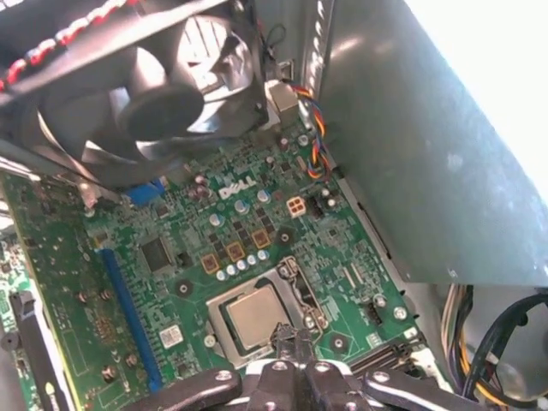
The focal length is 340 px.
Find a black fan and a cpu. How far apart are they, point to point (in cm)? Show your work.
Black fan: pixel (154, 95), depth ≈ 13.0 cm
Cpu: pixel (253, 315), depth ≈ 21.7 cm
Gap in the image plane ≈ 11.7 cm
Depth gap = 21.7 − 13.0 = 8.7 cm
Distance = √(gap in the image plane² + depth gap²) = √(11.7² + 8.7²) = 14.6 cm
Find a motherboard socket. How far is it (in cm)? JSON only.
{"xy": [224, 336], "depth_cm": 21.5}
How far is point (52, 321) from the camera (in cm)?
15.5
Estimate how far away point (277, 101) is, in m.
0.22
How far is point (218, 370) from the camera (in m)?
0.09
